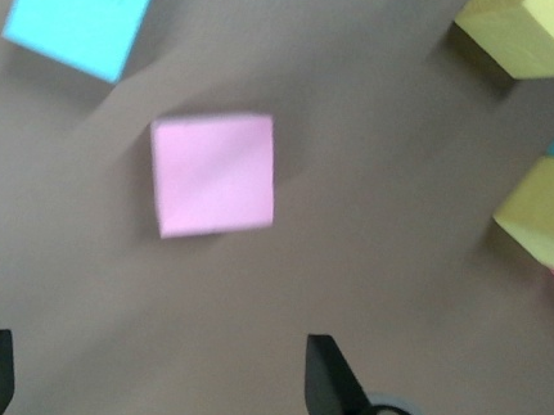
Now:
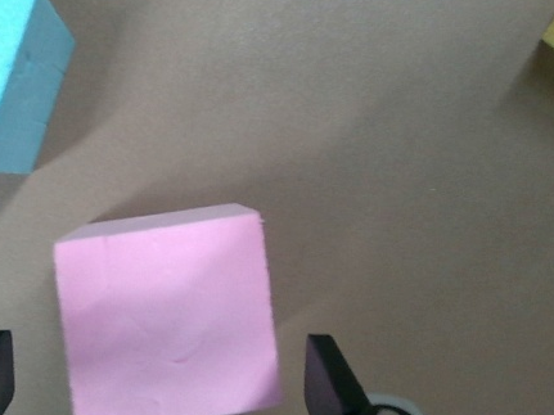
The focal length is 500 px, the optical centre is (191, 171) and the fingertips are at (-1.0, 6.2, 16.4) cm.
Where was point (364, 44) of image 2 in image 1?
[340, 14]
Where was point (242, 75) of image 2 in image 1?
[260, 29]
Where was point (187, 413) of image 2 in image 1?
[221, 225]
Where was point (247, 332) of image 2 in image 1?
[258, 184]
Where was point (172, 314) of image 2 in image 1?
[219, 171]
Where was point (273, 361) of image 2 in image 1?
[270, 203]
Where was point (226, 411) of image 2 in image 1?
[242, 226]
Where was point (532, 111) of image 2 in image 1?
[441, 67]
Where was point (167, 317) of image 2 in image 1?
[216, 172]
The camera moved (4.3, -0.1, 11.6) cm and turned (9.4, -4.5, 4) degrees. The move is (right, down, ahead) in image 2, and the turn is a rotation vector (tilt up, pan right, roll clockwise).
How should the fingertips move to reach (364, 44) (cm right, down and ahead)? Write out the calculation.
Same point in image 1: (340, 14)
Lens distortion: small
With the camera's turn undone = (340, 14) rotated by (-9.4, 4.5, -4) degrees = (369, 87)
Shift in y = 87 − 44 = 43 px
Pixels from centre = 87 − 171 = -84 px
Depth = (focal length × move down − pixels from centre × move ahead) ÷ shift = (500 × (-0.1) − (-84) × 11.6) ÷ 43 = (-50 − (-974.4)) ÷ 43 = 924.4 ÷ 43 = 21.5 cm
Right of the camera = (x − centre x) × depth ÷ focal length = (364 − 191) × 21.5 ÷ 500 = 7.4 cm
Down from the camera = (y − centre y) × depth ÷ focal length = (44 − 171) × 21.5 ÷ 500 = -5.5 cm
Offset = (right, down, depth) − fingertips = (7.4, -5.5, 21.5) − (-1.0, 6.2, 16.4) = (8.4, -11.7, 5.1) cm
Between the fingers? no
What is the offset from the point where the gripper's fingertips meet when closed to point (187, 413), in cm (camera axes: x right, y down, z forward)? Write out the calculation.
Same point in image 1: (221, 225)
Lens distortion: small
With the camera's turn undone = (221, 225) rotated by (-9.4, 4.5, -4) degrees = (269, 307)
Shift in y = 307 − 413 = -106 px
Pixels from centre = 307 − 171 = 136 px
Depth = (focal length × move down − pixels from centre × move ahead) ÷ shift = (500 × (-0.1) − 136 × 11.6) ÷ (-106) = (-50 − 1577.6) ÷ (-106) = -1627.6 ÷ (-106) = 15.4 cm
Right of the camera = (x − centre x) × depth ÷ focal length = (187 − 191) × 15.4 ÷ 500 = -0.1 cm
Down from the camera = (y − centre y) × depth ÷ focal length = (413 − 171) × 15.4 ÷ 500 = 7.5 cm
Offset = (right, down, depth) − fingertips = (-0.1, 7.5, 15.4) − (-1.0, 6.2, 16.4) = (0.9, 1.3, -1.0) cm
Between the fingers? maybe
